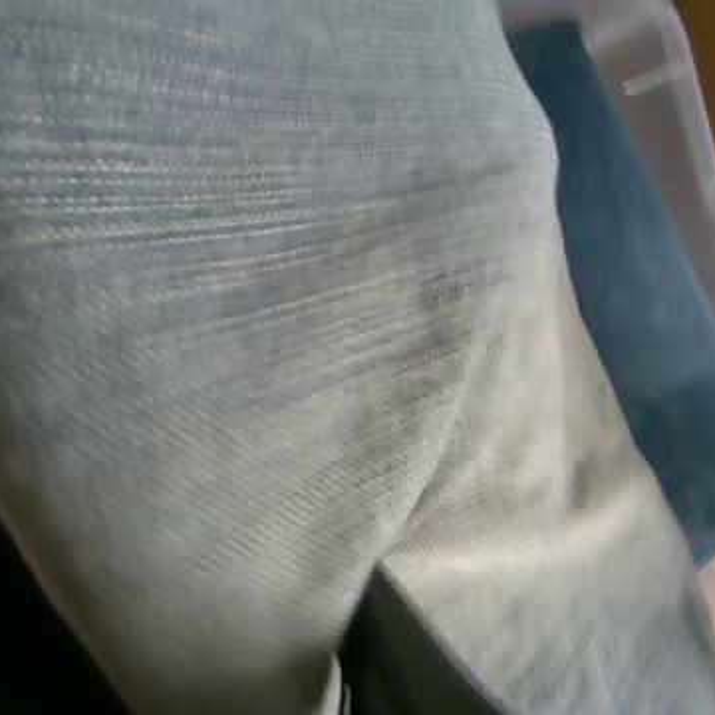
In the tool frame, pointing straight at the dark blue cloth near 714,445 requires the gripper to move down.
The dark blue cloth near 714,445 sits 21.8 centimetres from the gripper's fingertips.
